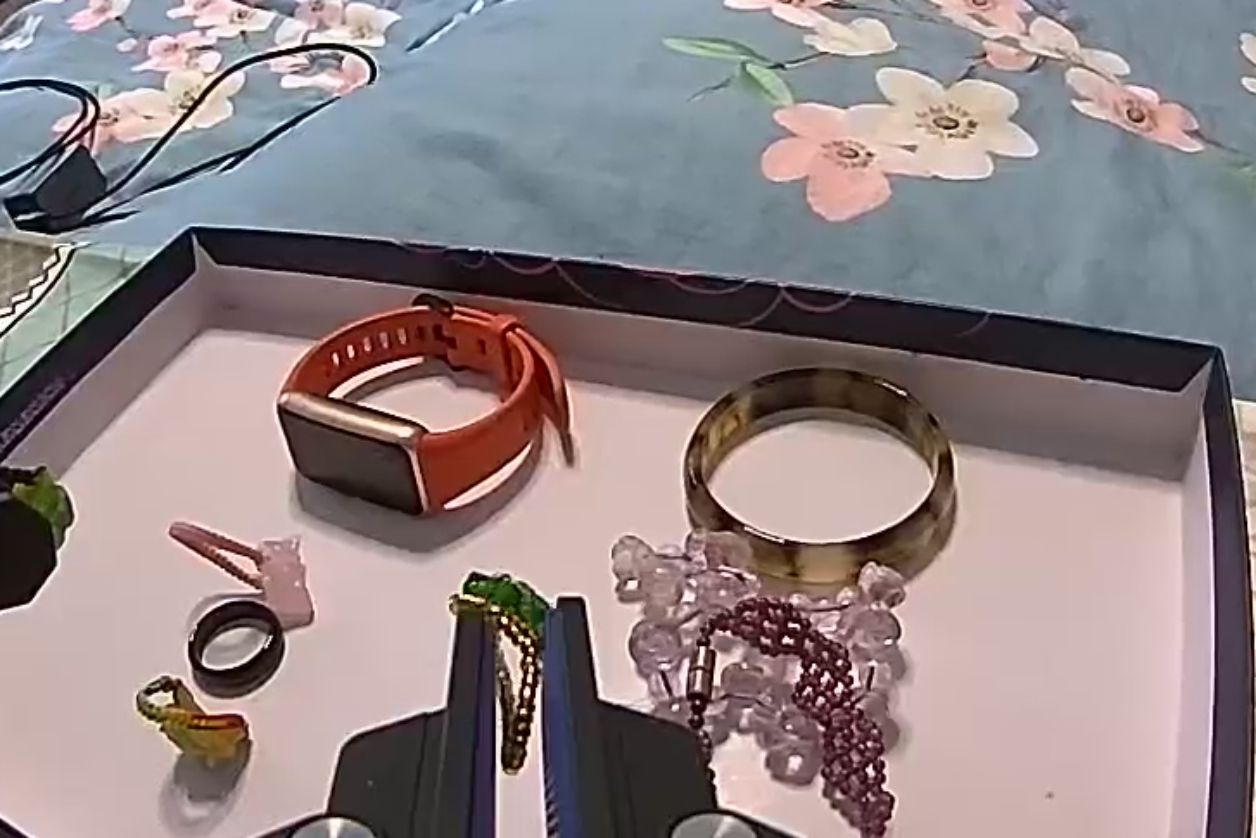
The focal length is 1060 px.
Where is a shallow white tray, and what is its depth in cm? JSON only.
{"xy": [1073, 700], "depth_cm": 17.7}
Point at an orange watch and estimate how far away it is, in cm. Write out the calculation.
Position in the image: (382, 460)
Edges: (292, 462), (546, 350)
Size in pixels = √((546 - 292)² + (462 - 350)²) = 278 px
Physical size ≈ 6.8 cm
Distance = focal length · physical size / size in pixels = 1060 · 6.8 / 278 = 25.9 cm
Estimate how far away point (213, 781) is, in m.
0.20
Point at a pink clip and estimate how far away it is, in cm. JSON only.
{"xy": [277, 576], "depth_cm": 23.0}
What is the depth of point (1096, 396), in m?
0.22
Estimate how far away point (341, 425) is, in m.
0.24
